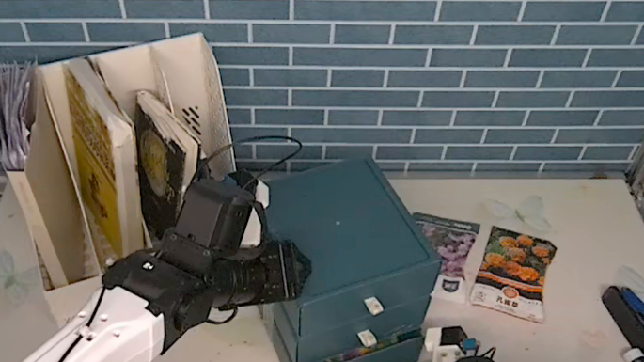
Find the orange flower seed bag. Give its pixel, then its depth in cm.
(512, 275), 109.6 cm
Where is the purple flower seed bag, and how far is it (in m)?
(456, 239), 1.136 m
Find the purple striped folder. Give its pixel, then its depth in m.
(11, 86), 0.927 m
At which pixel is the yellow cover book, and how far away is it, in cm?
(104, 136), 91.1 cm
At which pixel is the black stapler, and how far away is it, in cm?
(622, 312), 102.6 cm
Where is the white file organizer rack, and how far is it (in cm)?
(117, 134), 92.3 cm
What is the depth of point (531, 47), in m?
1.074
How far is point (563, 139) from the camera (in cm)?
122.3
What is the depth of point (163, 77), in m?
1.076
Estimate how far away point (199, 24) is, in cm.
104.2
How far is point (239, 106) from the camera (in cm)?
115.4
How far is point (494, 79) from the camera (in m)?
1.120
